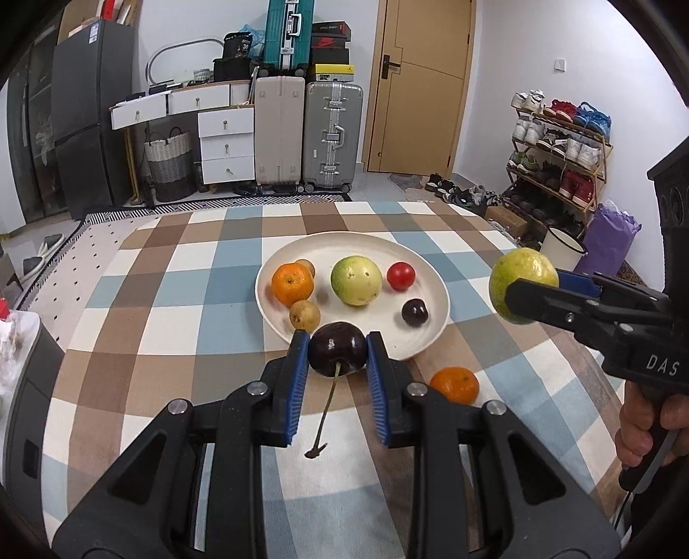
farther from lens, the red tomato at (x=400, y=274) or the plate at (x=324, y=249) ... the plate
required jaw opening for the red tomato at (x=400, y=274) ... 4 centimetres
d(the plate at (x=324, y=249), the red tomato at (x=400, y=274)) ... 12 centimetres
